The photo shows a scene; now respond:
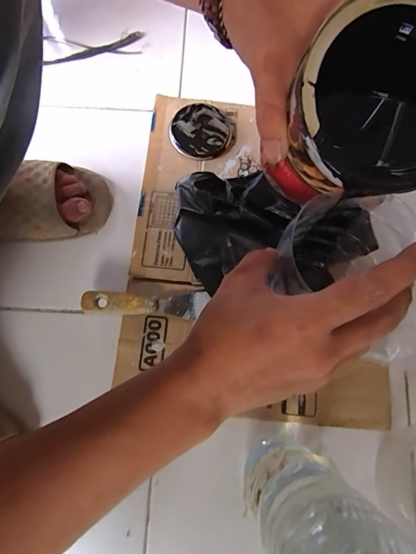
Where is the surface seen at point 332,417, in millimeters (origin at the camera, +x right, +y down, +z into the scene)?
(145, 163, 416)

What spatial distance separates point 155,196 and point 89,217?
9.0cm

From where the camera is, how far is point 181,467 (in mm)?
416

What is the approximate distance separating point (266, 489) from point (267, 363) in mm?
162

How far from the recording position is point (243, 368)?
0.198 metres

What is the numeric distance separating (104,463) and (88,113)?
19.11 inches

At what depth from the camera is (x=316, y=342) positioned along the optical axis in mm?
191

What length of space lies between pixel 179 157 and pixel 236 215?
0.187 m

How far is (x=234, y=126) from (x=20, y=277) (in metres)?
0.355

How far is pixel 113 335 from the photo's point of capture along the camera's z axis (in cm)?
44.7

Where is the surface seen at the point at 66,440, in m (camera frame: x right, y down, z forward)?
(-0.074, 0.086, 0.188)

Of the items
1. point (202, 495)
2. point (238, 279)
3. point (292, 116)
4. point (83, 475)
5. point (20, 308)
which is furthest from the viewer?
point (20, 308)

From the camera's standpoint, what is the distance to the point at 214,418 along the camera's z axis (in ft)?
0.669

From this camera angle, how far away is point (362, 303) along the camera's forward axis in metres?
0.185

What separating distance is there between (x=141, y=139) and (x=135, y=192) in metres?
0.085

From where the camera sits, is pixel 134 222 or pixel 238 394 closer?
pixel 238 394

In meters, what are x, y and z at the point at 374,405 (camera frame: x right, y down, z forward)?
(0.190, 0.146, 0.408)

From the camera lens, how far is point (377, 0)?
0.586ft

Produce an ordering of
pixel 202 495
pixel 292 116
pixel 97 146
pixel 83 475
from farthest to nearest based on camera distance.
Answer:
pixel 97 146 > pixel 202 495 > pixel 292 116 > pixel 83 475

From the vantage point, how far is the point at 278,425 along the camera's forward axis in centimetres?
42.0

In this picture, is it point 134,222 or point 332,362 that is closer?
point 332,362

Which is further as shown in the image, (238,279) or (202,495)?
(202,495)

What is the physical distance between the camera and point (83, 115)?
0.517 metres
